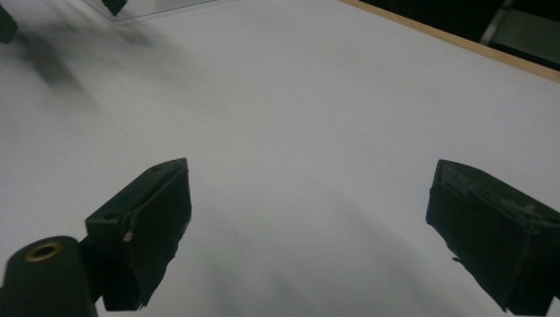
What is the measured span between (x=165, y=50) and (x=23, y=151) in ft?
0.527

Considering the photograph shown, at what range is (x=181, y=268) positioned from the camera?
0.481ft

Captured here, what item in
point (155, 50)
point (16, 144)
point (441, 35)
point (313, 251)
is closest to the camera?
point (313, 251)

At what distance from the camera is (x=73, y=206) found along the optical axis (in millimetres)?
166

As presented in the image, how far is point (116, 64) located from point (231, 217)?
8.19 inches

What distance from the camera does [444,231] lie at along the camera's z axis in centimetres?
8.5

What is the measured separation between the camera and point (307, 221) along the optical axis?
0.564 feet

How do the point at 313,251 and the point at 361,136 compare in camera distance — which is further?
the point at 361,136

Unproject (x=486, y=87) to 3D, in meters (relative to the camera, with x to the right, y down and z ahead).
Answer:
(0.211, -0.072, 0.290)

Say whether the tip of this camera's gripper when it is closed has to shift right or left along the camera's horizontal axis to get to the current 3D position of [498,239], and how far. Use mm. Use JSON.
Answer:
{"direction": "right", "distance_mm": 43}

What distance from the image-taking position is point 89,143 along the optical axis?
0.660 ft

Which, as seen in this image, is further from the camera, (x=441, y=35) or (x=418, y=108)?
(x=441, y=35)

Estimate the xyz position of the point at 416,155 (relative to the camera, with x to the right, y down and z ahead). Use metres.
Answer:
(0.104, -0.002, 0.217)

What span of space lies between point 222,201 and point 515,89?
31.6 centimetres

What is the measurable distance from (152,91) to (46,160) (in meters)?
0.095

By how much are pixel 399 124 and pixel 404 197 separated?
77 mm

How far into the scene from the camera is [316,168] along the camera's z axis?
0.660ft

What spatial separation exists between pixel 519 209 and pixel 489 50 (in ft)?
1.238

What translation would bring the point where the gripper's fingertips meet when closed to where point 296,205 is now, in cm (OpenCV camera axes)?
(0.2, 2.3, 6.7)

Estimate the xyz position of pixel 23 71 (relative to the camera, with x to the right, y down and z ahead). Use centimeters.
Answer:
(-22.9, -7.7, 25.5)

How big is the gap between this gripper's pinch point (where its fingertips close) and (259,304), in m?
0.071

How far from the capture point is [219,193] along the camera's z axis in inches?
7.11

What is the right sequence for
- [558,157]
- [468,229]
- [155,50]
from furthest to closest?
[155,50] > [558,157] > [468,229]

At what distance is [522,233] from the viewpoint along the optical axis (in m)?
0.061

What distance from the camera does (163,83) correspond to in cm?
25.8

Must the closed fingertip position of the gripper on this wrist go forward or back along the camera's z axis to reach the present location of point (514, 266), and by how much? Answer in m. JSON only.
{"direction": "back", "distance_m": 0.049}

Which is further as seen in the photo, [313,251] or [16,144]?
[16,144]
